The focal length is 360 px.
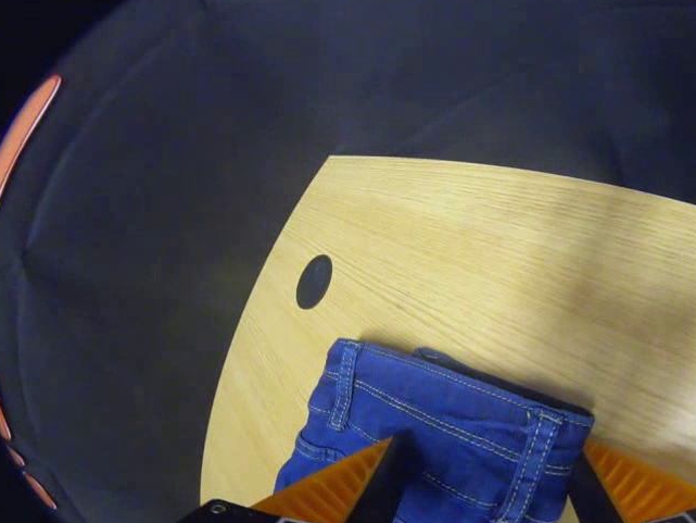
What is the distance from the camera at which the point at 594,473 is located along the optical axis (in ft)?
0.24

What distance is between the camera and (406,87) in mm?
362

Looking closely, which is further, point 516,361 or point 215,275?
point 215,275

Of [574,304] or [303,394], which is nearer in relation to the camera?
[574,304]

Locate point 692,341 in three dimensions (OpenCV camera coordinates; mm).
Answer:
(133, 34, 83)

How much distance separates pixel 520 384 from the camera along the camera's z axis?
0.14 meters

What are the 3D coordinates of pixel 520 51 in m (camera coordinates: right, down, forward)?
(0.177, -0.309, 0.324)

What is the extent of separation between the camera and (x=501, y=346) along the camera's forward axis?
15.4cm

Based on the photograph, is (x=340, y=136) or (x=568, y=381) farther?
(x=340, y=136)

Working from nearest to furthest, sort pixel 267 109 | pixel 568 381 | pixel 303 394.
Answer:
1. pixel 568 381
2. pixel 303 394
3. pixel 267 109

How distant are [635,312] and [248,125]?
1.191 ft

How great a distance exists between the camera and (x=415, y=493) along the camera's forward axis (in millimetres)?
126

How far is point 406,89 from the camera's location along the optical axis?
36.5 centimetres

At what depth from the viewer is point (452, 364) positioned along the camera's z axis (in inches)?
6.64

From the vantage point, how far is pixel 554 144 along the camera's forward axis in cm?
41.3

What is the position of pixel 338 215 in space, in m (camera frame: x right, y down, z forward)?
(-0.011, -0.049, 0.332)

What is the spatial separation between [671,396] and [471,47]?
0.43m

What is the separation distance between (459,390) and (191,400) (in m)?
0.39

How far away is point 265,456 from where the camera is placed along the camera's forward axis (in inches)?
11.13

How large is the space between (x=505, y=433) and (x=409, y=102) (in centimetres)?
39.7

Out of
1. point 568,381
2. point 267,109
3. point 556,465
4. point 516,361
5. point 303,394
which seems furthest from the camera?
point 267,109

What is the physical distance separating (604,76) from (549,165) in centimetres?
18.3

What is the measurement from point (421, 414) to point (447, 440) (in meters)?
0.02
